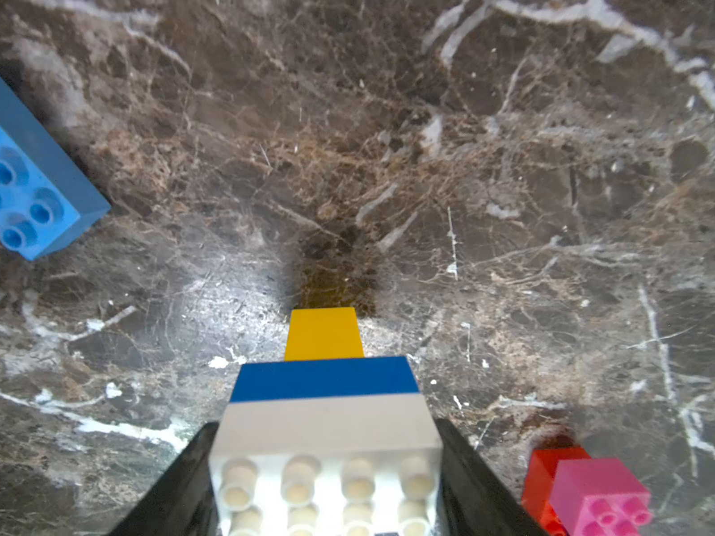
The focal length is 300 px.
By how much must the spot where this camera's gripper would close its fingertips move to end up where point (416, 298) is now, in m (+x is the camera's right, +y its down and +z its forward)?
(0.038, -0.036, 0.061)

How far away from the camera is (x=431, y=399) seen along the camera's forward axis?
179 millimetres

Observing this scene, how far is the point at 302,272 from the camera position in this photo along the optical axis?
144 mm

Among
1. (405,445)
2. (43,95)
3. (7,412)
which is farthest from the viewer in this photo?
(7,412)

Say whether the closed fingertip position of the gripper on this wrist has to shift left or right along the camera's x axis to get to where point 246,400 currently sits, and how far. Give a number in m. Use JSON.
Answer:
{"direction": "left", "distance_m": 0.027}

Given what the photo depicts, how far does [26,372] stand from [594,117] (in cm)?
30.0

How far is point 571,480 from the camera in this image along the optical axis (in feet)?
0.557

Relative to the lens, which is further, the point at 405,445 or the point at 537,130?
the point at 537,130

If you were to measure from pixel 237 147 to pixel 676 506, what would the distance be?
357mm

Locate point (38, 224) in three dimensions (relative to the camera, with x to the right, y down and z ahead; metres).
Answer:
(-0.121, -0.015, 0.102)

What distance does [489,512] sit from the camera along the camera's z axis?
0.215 feet

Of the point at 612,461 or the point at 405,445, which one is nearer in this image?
the point at 405,445

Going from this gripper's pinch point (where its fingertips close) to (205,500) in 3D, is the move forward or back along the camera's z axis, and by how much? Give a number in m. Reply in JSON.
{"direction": "back", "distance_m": 0.018}

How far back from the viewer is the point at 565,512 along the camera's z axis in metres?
0.175

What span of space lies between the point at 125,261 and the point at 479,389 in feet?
0.647

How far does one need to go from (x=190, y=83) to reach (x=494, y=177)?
13.2 centimetres

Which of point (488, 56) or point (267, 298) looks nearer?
point (488, 56)

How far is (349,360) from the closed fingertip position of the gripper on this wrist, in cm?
2.6

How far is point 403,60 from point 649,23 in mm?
94

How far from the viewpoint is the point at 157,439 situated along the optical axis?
17.0 cm

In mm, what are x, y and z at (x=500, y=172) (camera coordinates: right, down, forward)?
(62, -39, 139)

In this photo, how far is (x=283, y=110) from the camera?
12.0cm

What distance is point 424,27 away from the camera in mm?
117

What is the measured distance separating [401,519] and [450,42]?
6.03 inches

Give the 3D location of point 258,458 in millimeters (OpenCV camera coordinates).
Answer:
(-26, 47, 77)

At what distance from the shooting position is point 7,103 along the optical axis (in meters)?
0.100

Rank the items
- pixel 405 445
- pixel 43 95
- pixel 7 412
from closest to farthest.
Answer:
1. pixel 405 445
2. pixel 43 95
3. pixel 7 412
